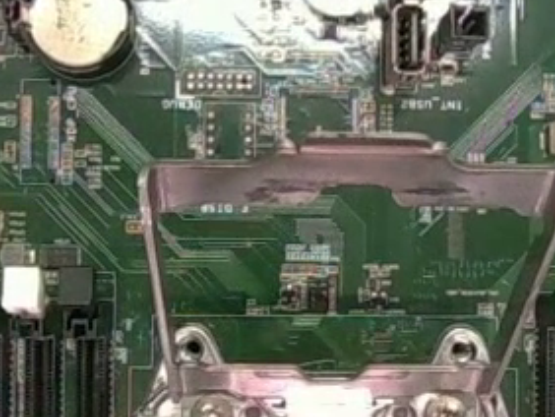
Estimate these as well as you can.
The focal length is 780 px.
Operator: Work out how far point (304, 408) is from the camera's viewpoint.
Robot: The range from the camera to point (304, 408) is 15.7 centimetres.
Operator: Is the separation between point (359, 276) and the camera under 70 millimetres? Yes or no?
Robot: No
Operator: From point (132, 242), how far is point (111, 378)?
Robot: Straight-line distance, point (132, 242) to point (111, 378): 2.8 centimetres.
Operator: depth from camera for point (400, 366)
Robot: The estimated depth of point (400, 366) from the camera is 16.0 centimetres.
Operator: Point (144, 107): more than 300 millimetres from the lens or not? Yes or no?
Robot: No
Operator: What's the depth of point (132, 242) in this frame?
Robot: The depth of point (132, 242) is 16.2 centimetres.
